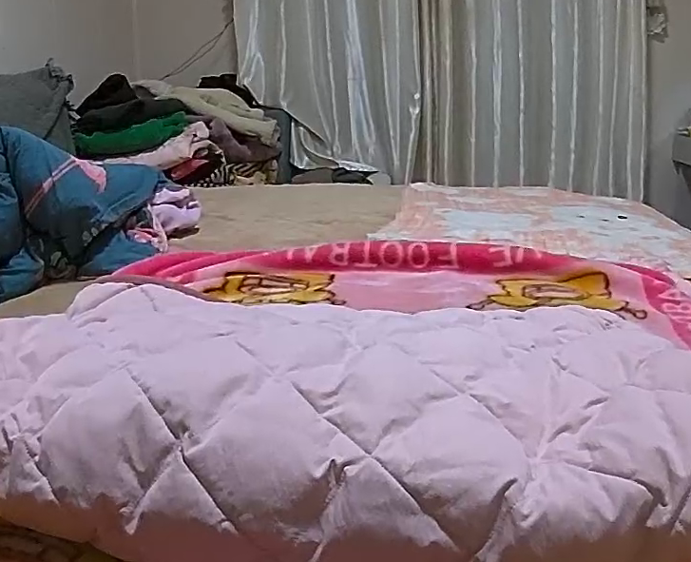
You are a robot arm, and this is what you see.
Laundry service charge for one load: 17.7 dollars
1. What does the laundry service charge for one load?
The laundry service charges 17.7 dollars for one load.
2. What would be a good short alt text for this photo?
A bed covered in pink bedding, with piled clothes and silvery curtains behind it.
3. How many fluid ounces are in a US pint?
16 fluid ounces
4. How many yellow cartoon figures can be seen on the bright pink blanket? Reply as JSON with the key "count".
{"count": 2}
5. does the surface at [542, 60] exceed 500 cm in distance from the camera
Return JSON.
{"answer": false}
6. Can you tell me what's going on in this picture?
It shows a bedroom with a puffy pale pink quilt in front, a bright pink patterned blanket behind it, a heap of folded clothes at the back left, and shiny pale curtains along the wall.
